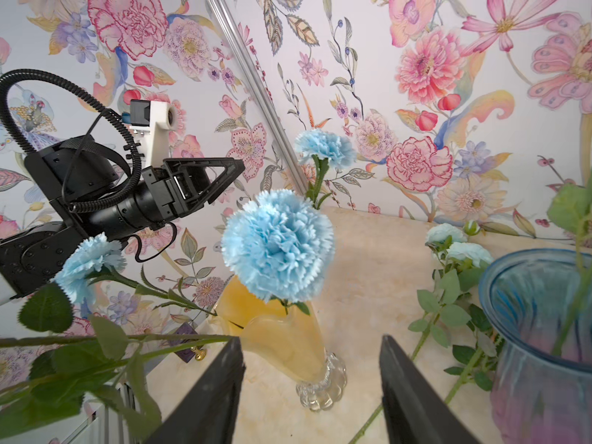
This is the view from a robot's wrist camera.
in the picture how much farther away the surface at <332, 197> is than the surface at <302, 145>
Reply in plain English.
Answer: 55.3 cm farther.
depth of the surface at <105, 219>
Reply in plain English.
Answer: Maybe 32.6 cm.
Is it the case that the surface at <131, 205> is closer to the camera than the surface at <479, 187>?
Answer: Yes.
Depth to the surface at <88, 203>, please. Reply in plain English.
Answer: Estimated at 30.9 cm.
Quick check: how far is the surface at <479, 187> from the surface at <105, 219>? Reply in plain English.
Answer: About 62.7 cm, straight-line.
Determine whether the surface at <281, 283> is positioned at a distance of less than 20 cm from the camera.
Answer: Yes.
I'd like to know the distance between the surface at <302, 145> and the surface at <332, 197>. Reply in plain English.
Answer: Around 56.6 cm.
